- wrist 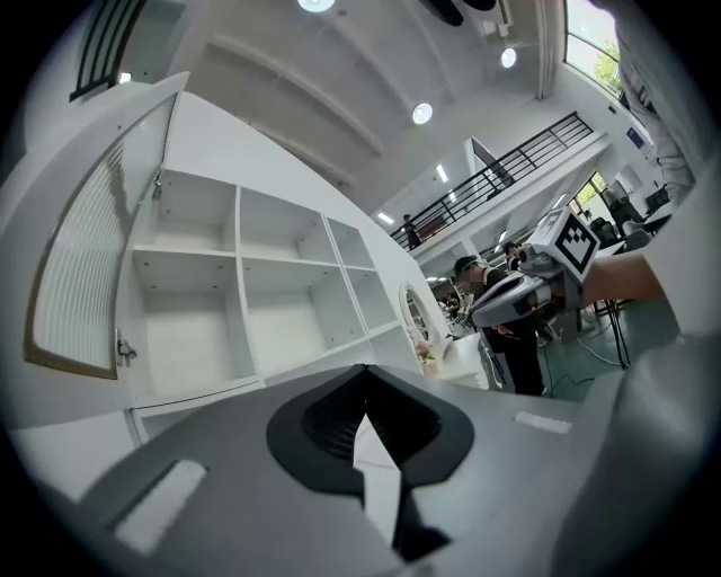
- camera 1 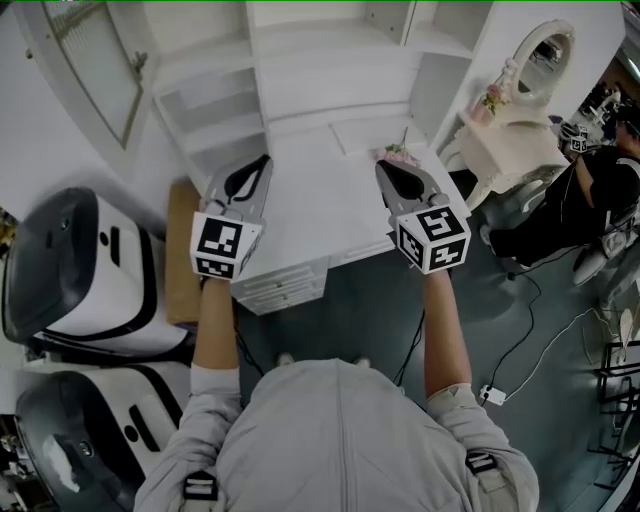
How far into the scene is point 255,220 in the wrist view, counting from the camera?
Roughly 0.65 m
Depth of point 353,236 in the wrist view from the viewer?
Roughly 1.02 m
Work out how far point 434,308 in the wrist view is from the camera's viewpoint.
Roughly 2.27 m
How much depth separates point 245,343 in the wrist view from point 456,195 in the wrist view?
Roughly 3.50 m
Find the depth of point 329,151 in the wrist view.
Roughly 3.69 m
